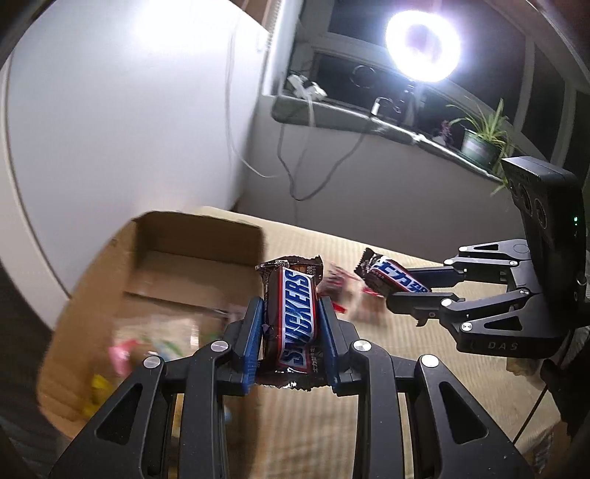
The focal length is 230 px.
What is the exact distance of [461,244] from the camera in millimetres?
692

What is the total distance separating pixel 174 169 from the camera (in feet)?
0.966

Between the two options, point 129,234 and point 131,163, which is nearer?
point 131,163

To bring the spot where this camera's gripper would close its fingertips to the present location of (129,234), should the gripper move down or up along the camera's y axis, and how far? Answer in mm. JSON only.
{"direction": "up", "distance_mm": 47}

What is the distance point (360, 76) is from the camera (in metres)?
1.010

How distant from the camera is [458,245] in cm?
70.0

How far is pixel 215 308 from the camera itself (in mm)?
226

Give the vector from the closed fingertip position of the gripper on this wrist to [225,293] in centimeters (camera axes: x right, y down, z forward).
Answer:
(-7.2, 1.9, 11.5)

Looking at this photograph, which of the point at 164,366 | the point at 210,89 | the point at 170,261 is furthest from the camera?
the point at 210,89

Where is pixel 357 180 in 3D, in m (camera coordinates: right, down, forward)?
(0.200, -0.193, 0.638)

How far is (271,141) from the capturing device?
0.605 meters

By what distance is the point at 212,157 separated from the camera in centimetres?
41.1

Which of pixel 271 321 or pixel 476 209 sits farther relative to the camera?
pixel 476 209

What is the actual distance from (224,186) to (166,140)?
280 millimetres

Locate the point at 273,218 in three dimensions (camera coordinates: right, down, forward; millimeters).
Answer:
(-56, -90, 758)

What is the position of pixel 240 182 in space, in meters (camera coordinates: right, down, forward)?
(-0.146, -0.185, 0.643)

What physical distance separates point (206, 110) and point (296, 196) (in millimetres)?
422

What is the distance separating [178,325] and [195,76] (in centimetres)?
32.7

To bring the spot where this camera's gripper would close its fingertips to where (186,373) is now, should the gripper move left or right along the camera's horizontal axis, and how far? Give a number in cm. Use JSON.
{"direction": "left", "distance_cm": 3.6}

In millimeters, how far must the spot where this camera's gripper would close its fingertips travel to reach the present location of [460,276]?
147

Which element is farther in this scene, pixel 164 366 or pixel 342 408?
pixel 342 408

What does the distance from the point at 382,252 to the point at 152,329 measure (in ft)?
1.140

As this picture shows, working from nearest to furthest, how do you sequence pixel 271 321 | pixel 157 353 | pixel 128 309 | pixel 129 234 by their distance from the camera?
pixel 271 321 < pixel 157 353 < pixel 128 309 < pixel 129 234

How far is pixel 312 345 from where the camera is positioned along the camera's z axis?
9.9 cm

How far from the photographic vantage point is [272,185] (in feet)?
2.257

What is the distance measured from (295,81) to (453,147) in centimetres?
106.7

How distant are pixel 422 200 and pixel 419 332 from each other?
1.729 feet
